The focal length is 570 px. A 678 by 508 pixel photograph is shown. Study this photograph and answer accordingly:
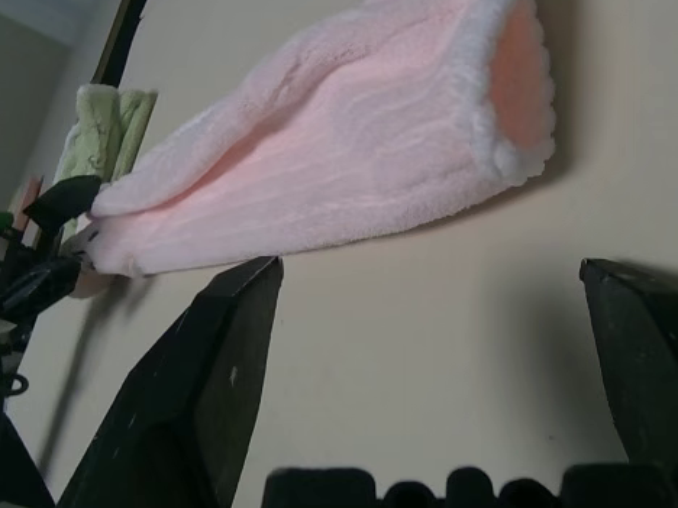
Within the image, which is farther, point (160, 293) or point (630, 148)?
point (160, 293)

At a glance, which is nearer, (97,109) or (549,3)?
(549,3)

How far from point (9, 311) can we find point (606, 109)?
38.5 centimetres

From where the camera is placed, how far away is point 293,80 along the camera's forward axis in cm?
23.6

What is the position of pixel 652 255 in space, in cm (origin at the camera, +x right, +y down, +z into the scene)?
(7.2, 0.0, 12.7)

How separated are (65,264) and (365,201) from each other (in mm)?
268

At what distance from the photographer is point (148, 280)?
43.1cm

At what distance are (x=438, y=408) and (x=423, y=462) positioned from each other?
1.5 centimetres

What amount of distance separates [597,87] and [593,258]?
50 millimetres

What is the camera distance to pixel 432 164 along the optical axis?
175 mm

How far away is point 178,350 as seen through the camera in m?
0.089

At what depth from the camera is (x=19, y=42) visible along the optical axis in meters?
1.883

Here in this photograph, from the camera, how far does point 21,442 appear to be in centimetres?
61.3

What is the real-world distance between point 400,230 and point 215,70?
12.83 inches

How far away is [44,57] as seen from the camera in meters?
1.926

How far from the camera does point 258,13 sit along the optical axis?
41.9cm

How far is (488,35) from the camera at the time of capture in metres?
0.156

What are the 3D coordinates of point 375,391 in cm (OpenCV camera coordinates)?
(1.2, 4.5, 18.9)

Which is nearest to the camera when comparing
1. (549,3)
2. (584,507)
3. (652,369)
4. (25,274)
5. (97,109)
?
(584,507)

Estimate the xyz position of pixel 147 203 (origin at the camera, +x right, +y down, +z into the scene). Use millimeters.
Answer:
(-116, -31, 351)

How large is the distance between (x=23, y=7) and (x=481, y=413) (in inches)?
82.91

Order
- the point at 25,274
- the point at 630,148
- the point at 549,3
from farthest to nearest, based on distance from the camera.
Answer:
the point at 25,274, the point at 549,3, the point at 630,148

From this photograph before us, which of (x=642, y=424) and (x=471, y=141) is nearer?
(x=642, y=424)
